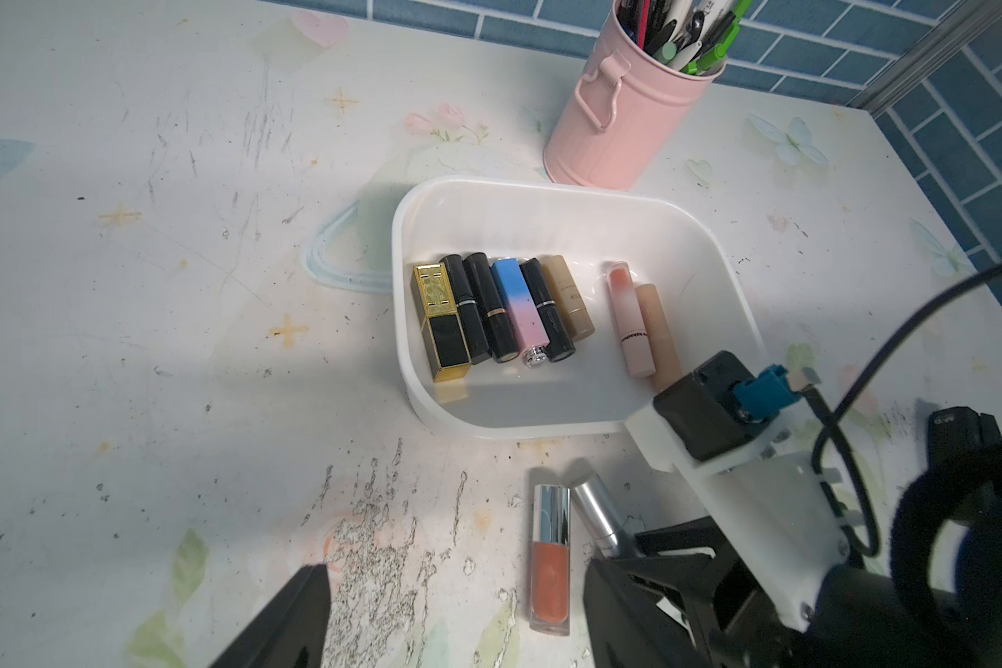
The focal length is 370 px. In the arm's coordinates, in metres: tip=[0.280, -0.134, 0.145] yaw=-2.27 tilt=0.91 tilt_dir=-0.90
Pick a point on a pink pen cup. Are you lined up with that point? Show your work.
Pink pen cup: at (629, 103)
Going straight down, the gripper lands at: (397, 549)
Gap right in the image ≈ 0.146 m
Gap up in the image ≈ 0.283 m
Image right, in the arm's axes = (cos(yaw), sin(yaw)) = (cos(-2.27), sin(-2.27)) = (-0.644, -0.765)
Image up, in the arm's axes = (-sin(yaw), cos(yaw)) = (0.765, -0.644)
Move = gap right × image right + gap up × image up = 0.146 × (-0.644, -0.765) + 0.283 × (0.765, -0.644) = (0.122, -0.294) m
New position = tip + move = (0.280, -0.134) + (0.122, -0.294) = (0.402, -0.428) m
Length of the move = √(0.122² + (-0.294)²) = 0.318 m
Lined up (within 0.02 m)? 0.318 ≥ 0.02, so no
